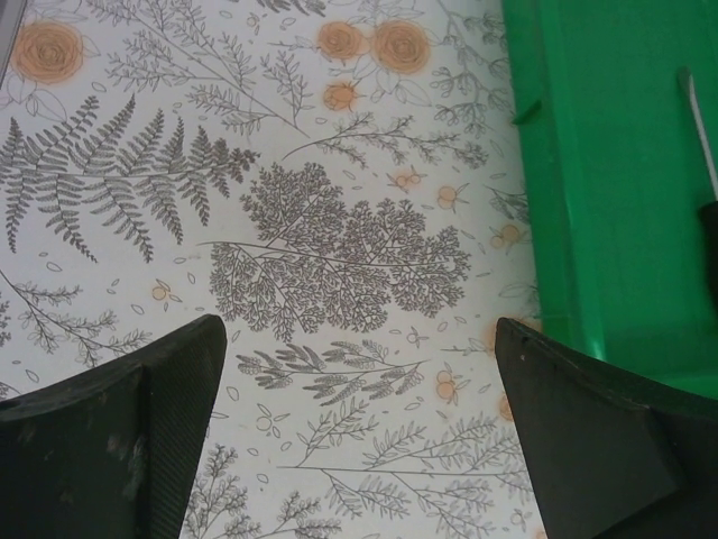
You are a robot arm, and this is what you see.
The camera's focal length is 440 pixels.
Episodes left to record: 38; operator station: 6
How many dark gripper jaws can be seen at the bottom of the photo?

There are two gripper jaws in view.

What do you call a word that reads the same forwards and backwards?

A palindrome

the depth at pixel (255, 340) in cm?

25.2 centimetres

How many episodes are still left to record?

38 episodes

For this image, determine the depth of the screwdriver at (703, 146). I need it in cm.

30.6 centimetres

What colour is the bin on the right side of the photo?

The bin is green.

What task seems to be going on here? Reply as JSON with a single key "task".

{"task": "moving a thin tool into or out of a bin"}

